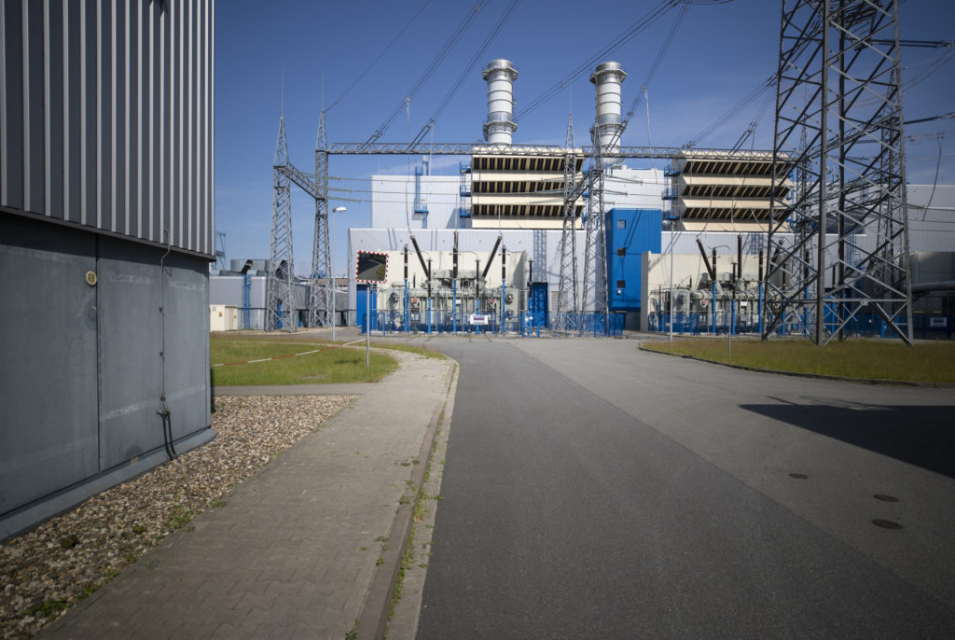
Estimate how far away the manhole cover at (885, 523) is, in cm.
425.0
